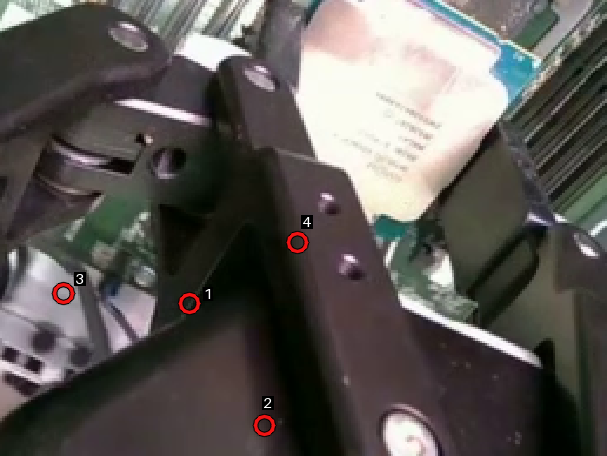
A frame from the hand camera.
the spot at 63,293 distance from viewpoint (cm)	30
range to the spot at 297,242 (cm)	8
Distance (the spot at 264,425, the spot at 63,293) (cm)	25
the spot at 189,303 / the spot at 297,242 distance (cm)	3
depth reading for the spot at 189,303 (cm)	10
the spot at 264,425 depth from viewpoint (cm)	7
